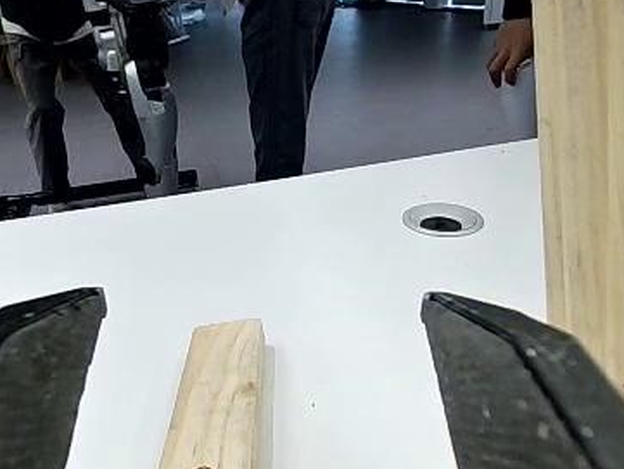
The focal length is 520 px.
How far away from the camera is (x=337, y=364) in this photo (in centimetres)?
26.4

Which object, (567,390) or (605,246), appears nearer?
(567,390)

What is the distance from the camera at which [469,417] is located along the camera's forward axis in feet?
0.26

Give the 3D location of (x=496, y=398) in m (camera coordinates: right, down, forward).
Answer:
(0.025, 0.022, 0.071)

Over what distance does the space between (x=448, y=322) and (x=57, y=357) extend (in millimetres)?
63

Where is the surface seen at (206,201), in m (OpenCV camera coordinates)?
(-0.094, -0.029, 0.461)

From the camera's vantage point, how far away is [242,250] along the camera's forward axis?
0.38 metres

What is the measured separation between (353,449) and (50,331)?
17.0 centimetres

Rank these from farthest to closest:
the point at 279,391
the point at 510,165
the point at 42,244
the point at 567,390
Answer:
1. the point at 510,165
2. the point at 42,244
3. the point at 279,391
4. the point at 567,390

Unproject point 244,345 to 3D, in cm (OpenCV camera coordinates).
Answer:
(-3.3, 5.3, 24.6)

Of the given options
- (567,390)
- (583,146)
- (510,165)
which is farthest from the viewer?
(510,165)

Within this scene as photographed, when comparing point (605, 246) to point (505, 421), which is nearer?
point (505, 421)

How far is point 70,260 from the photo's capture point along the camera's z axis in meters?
0.37

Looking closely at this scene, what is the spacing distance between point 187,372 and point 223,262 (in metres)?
0.14

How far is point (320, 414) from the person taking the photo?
23.4cm

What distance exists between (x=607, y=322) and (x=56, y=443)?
5.64 inches

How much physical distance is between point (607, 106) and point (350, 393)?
16.4 cm

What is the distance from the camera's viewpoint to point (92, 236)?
0.40 metres

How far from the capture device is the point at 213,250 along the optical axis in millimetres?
381

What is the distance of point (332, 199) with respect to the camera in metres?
0.45

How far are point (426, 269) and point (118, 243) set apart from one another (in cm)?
22.8

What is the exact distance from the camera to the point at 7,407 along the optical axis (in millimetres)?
62
